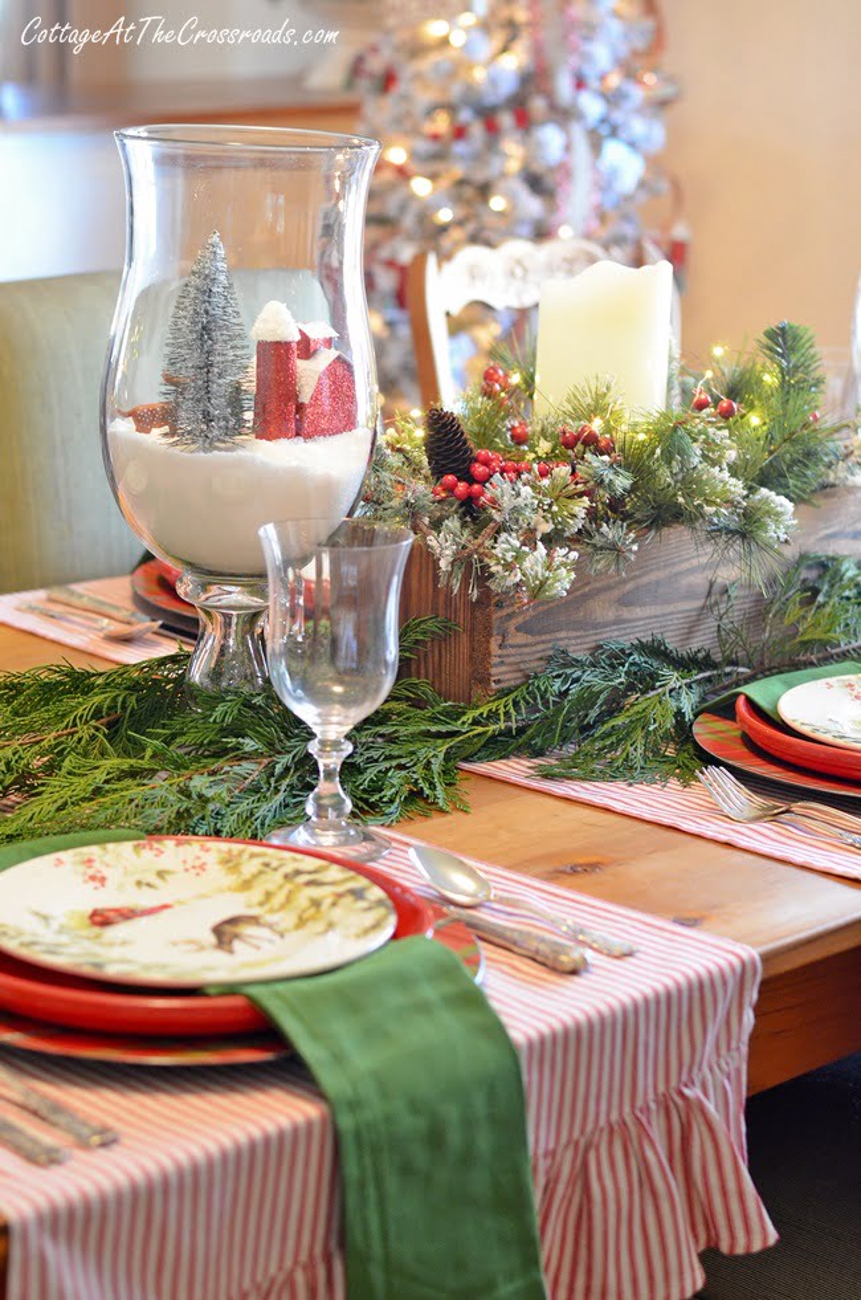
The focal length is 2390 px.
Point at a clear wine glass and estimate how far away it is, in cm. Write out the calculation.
Position in the image: (334, 652)
Edges: (329, 522), (331, 848)
Size in pixels = sqrt((331 - 329)**2 + (848 - 522)**2) = 326 px
True size ~ 18.7 cm
Depth = focal length * true size / size in pixels = 2390 * 18.7 / 326 = 137.1 cm
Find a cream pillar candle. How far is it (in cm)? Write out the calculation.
Position in the image: (606, 333)
Edges: (535, 392), (672, 278)
Size in pixels = sqrt((672 - 535)**2 + (392 - 278)**2) = 178 px
True size ~ 13.4 cm
Depth = focal length * true size / size in pixels = 2390 * 13.4 / 178 = 179.9 cm
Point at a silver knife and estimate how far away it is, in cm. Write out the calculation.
Position in the image: (523, 941)
Edges: (445, 909), (587, 965)
Size in pixels = sqrt((587 - 445)**2 + (965 - 909)**2) = 153 px
True size ~ 8.1 cm
Depth = focal length * true size / size in pixels = 2390 * 8.1 / 153 = 126.5 cm
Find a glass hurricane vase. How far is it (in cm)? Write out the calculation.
Position in the image: (237, 361)
Edges: (217, 687), (253, 130)
Size in pixels = sqrt((253 - 217)**2 + (687 - 130)**2) = 558 px
True size ~ 37.0 cm
Depth = focal length * true size / size in pixels = 2390 * 37.0 / 558 = 158.5 cm
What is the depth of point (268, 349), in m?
1.562
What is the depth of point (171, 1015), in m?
1.145
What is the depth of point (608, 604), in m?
1.702
